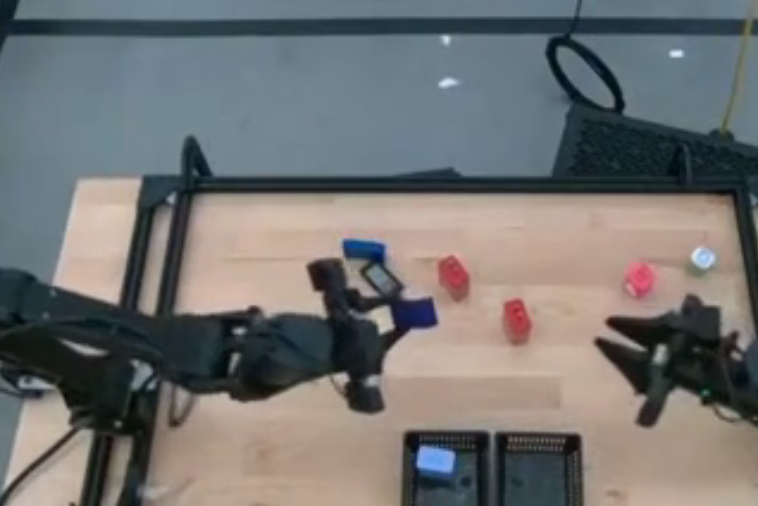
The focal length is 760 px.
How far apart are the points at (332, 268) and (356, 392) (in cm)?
14.6
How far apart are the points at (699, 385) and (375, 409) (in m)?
0.361
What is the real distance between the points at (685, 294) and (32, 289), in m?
0.691
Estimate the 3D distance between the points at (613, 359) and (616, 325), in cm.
4.9
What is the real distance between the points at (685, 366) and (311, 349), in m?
0.402
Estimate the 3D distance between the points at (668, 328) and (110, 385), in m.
0.657
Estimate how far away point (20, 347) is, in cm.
78.5
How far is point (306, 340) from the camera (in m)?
0.734
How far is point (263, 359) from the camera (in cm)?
73.3
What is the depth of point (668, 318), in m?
0.880
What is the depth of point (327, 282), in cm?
82.6
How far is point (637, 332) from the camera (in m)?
0.891
